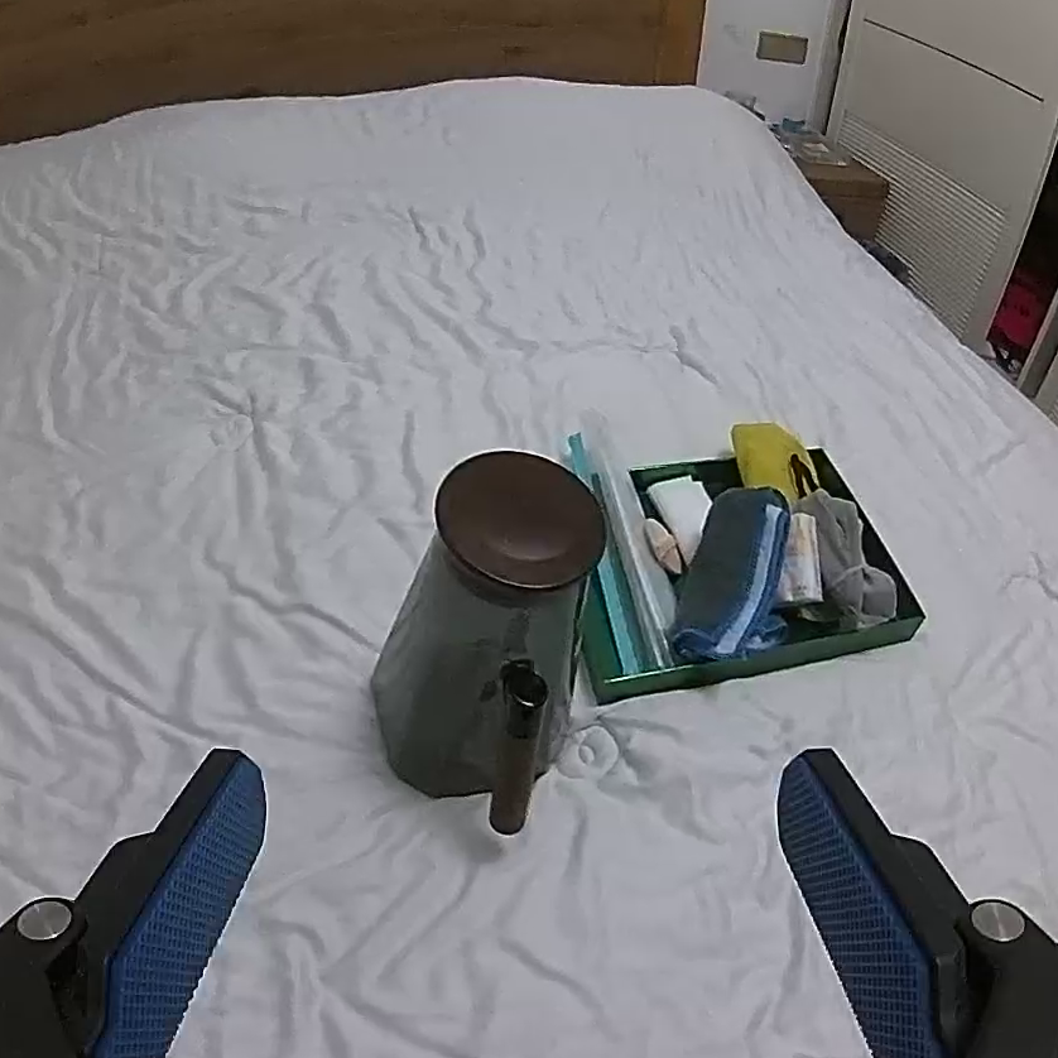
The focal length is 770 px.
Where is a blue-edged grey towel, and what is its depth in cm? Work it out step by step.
Location: (736, 567)
Edges: (685, 574), (777, 577)
Apparent size = √((777 - 685)² + (577 - 574)²) = 92 px
Real size ≈ 6.5 cm
Depth = focal length · real size / apparent size = 770 · 6.5 / 92 = 54.4 cm
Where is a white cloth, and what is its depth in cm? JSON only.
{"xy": [105, 517], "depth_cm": 59.0}
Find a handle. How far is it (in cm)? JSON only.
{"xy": [525, 693], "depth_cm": 35.3}
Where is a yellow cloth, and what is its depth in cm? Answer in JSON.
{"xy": [772, 453], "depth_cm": 62.5}
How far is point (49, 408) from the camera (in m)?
0.687
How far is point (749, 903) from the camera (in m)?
0.411
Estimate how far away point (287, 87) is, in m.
1.322
